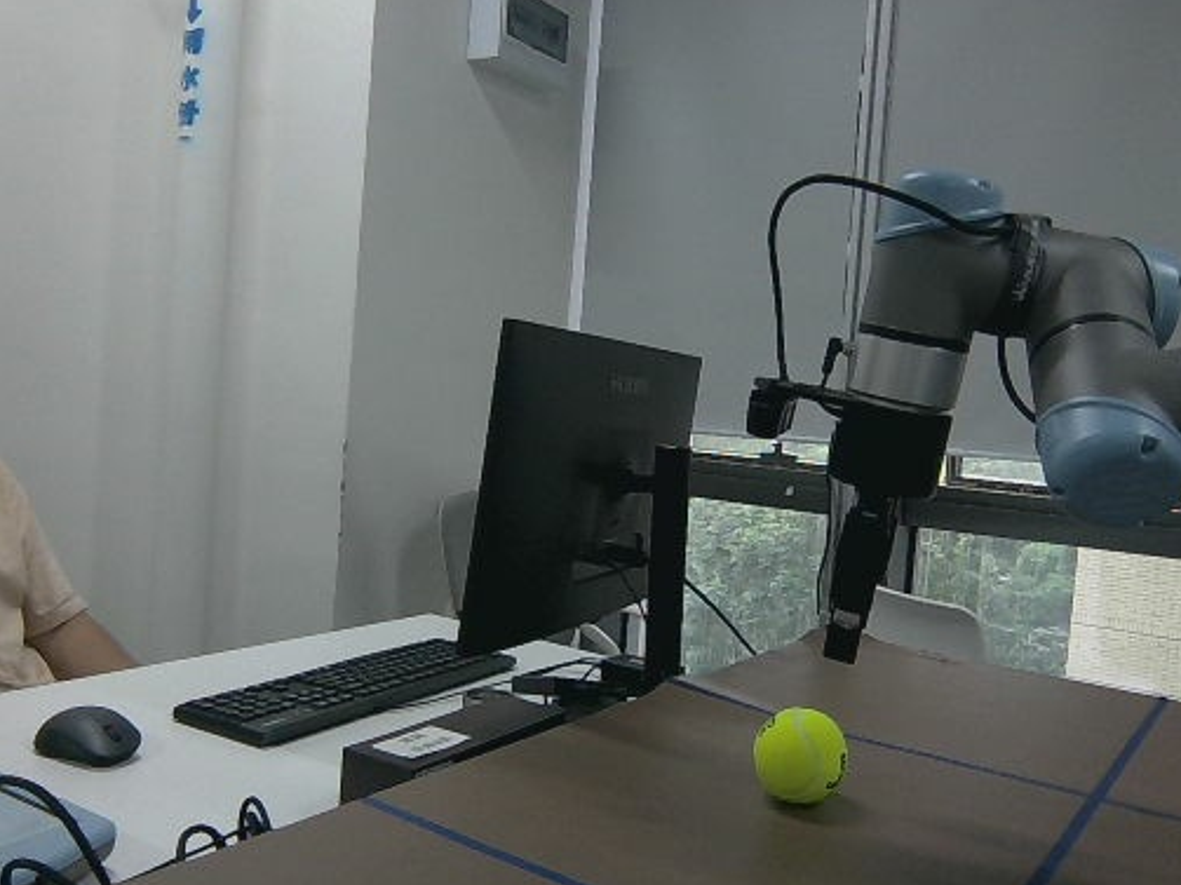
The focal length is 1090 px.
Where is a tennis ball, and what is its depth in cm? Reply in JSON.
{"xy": [801, 742], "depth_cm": 78.6}
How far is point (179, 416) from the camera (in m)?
2.29
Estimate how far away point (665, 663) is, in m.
1.20
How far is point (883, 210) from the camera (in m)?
0.69
